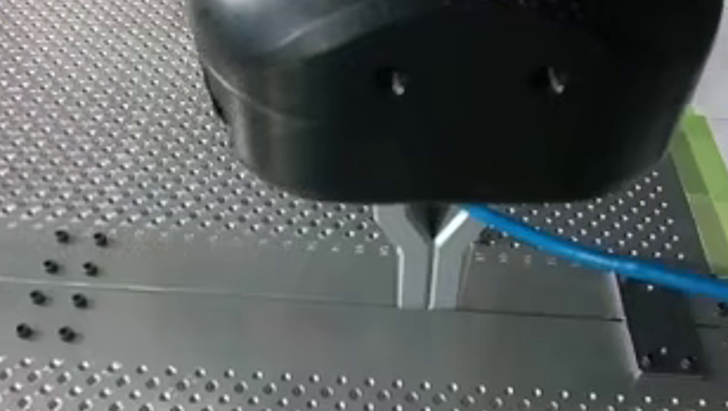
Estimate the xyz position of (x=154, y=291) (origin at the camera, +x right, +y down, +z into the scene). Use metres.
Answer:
(-0.160, 0.066, 0.548)

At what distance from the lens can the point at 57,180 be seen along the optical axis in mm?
622

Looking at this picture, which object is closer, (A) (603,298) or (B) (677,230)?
(A) (603,298)

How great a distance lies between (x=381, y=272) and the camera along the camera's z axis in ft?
1.887

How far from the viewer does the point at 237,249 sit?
1.913 ft

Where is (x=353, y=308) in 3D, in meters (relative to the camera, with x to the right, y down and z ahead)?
(-0.008, 0.079, 0.549)

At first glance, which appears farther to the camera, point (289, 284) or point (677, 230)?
point (677, 230)

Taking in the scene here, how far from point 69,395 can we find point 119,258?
0.395 ft

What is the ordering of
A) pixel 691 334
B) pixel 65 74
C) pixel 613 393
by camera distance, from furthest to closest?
pixel 65 74 → pixel 691 334 → pixel 613 393

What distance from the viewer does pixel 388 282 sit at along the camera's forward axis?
22.36 inches

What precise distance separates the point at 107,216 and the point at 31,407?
6.92 inches

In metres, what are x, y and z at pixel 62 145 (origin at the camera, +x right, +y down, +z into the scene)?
(-0.269, -0.053, 0.654)

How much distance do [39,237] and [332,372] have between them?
0.263m

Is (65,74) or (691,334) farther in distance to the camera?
(65,74)

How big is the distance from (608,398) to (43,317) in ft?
1.360

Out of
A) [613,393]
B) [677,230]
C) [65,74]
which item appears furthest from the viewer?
[65,74]

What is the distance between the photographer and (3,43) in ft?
2.462

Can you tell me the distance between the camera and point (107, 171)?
2.084ft

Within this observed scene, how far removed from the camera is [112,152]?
651 millimetres

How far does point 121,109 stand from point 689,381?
54.4cm

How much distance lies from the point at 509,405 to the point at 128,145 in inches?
15.90

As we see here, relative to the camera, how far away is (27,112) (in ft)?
2.233

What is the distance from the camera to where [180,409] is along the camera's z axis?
0.483m
